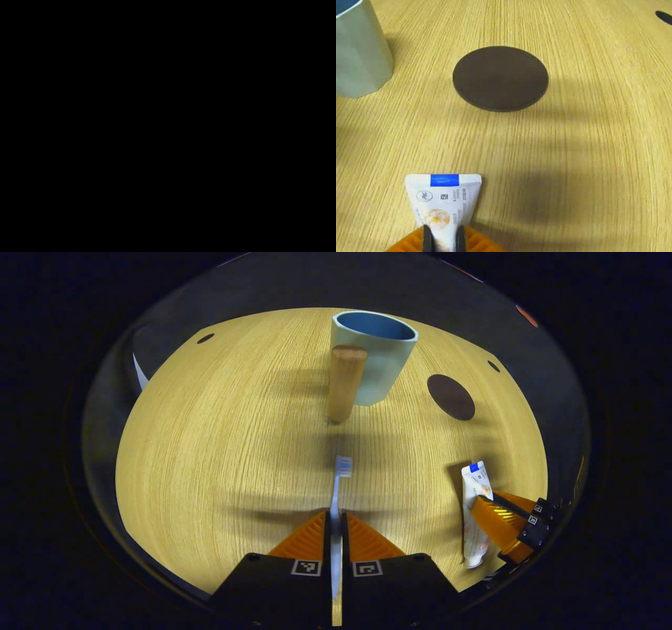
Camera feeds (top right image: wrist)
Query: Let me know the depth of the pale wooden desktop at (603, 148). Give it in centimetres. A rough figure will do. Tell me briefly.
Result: Close to 24 centimeters.
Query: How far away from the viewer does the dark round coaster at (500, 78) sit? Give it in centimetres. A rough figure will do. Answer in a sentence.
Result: It's roughly 28 centimeters from the lens.
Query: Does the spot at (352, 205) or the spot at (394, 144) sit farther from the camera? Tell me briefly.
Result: Looks like the spot at (394, 144).
